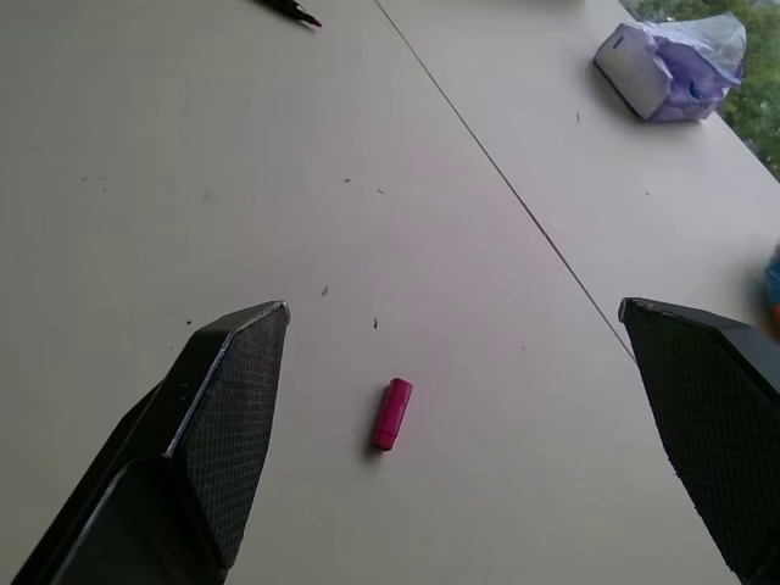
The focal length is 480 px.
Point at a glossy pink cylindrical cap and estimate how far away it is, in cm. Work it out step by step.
Pixel: (399, 390)
Edge pixels: (379, 449), (402, 380)
Size in pixels = √((402 − 379)² + (449 − 380)²) = 73 px
True size ≈ 3.1 cm
Depth = focal length × true size ÷ size in pixels = 480 × 3.1 ÷ 73 = 20.4 cm
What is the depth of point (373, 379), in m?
0.226
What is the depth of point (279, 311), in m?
0.100
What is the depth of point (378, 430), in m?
0.204
